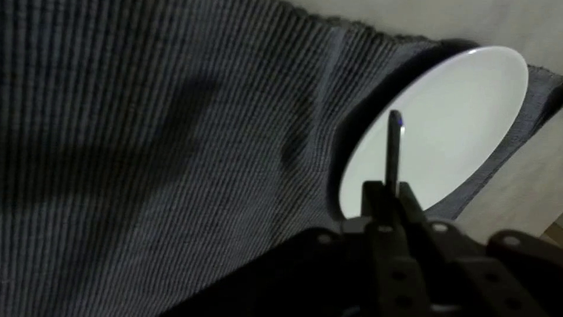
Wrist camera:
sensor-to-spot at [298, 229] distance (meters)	0.261
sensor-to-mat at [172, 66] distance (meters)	0.156
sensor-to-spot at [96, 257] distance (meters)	0.204
